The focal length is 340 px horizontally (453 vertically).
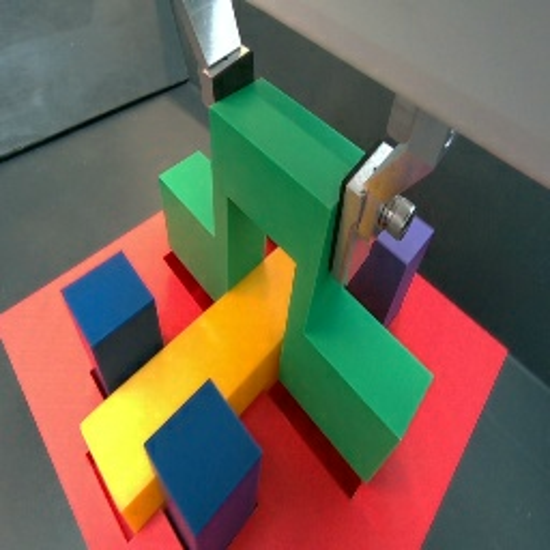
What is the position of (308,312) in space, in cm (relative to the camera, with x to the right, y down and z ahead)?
(1.6, 1.1, 13.5)

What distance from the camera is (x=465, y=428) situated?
18.7cm

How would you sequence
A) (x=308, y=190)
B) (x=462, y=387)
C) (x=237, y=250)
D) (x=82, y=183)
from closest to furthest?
(x=308, y=190) → (x=237, y=250) → (x=462, y=387) → (x=82, y=183)

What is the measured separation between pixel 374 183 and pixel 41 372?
0.19 meters

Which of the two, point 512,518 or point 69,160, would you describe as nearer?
point 512,518

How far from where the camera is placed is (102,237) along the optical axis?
311 millimetres

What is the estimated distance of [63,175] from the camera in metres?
0.35

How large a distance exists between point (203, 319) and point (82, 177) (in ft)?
0.84

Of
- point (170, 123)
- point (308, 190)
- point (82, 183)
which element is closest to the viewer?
point (308, 190)

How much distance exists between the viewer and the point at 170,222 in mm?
202

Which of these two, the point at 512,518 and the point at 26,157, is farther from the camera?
the point at 26,157

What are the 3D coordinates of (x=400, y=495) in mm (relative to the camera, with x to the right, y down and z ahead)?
(66, 83, 166)

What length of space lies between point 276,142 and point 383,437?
3.70 inches

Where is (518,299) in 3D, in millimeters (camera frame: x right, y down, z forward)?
(201, 15, 267)

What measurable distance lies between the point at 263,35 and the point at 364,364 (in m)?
0.34

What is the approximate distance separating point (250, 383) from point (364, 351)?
60mm

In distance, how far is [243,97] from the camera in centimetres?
13.2

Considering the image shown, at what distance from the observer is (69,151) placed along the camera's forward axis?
37.3 cm

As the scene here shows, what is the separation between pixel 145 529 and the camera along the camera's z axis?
15.0cm

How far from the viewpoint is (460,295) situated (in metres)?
0.30

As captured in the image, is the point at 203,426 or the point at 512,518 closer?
the point at 203,426

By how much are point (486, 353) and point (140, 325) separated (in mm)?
208

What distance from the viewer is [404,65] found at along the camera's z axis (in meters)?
0.07
